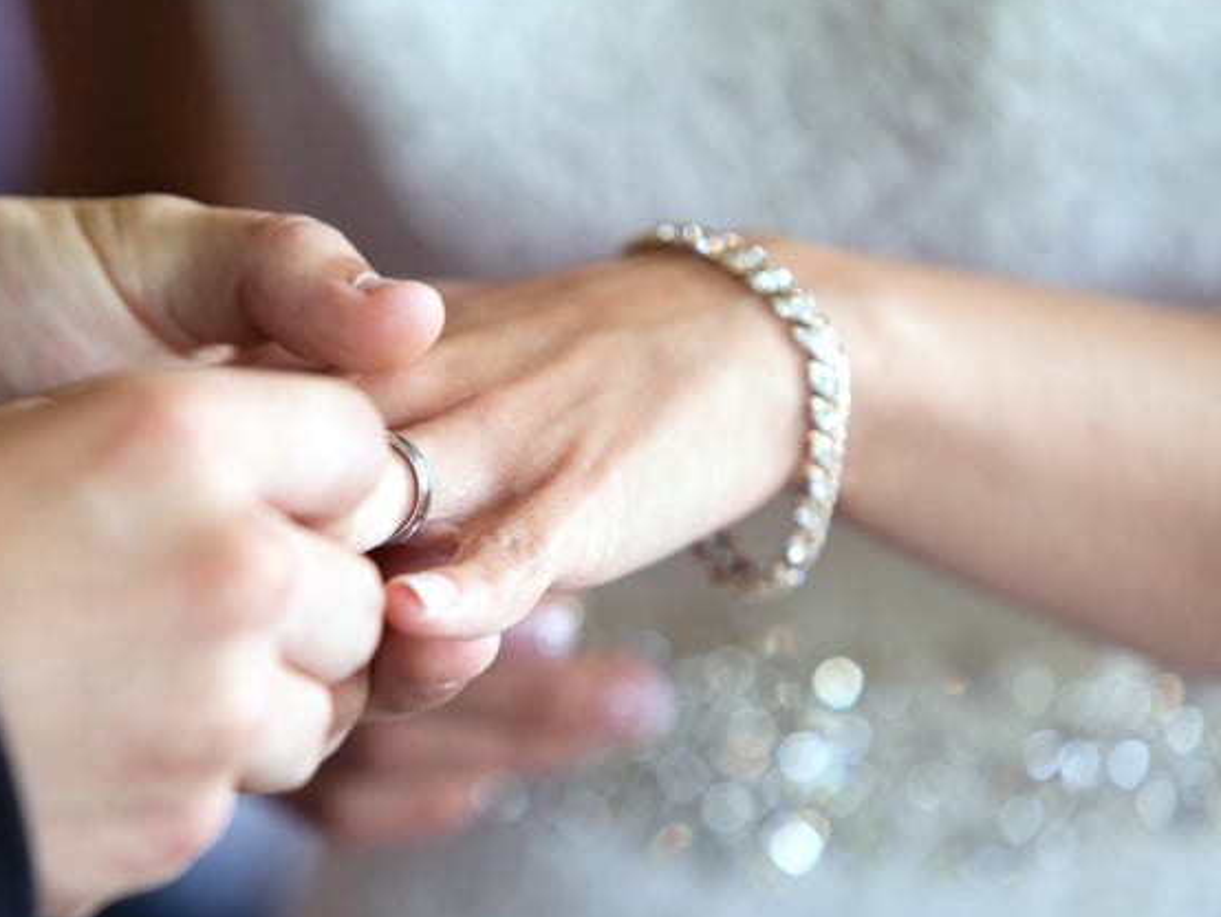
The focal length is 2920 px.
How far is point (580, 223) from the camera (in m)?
0.742
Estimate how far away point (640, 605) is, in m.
0.770
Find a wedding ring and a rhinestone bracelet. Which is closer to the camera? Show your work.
Wedding ring: pixel (419, 488), depth ~ 51.7 cm
Rhinestone bracelet: pixel (820, 406), depth ~ 57.4 cm
Depths: 51.7 < 57.4
Closer: wedding ring
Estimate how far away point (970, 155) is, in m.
0.702
